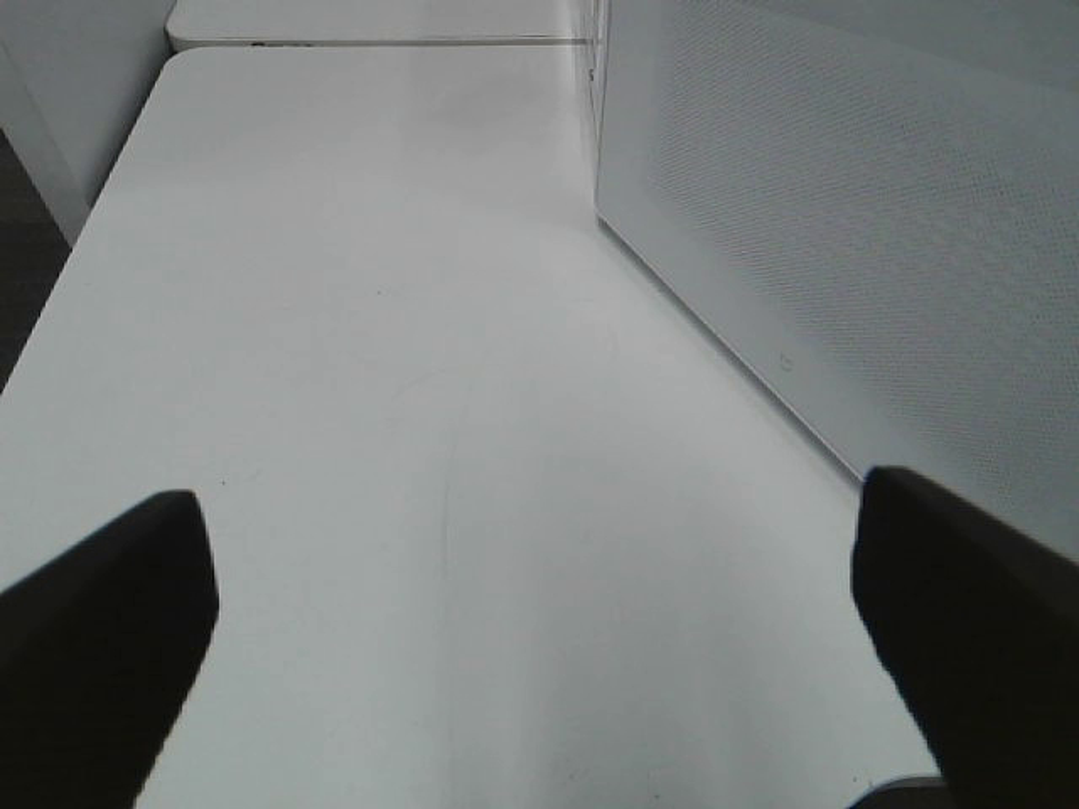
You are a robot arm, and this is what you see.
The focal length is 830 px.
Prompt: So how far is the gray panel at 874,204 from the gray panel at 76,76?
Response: 515 mm.

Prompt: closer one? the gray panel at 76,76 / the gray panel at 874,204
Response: The gray panel at 874,204.

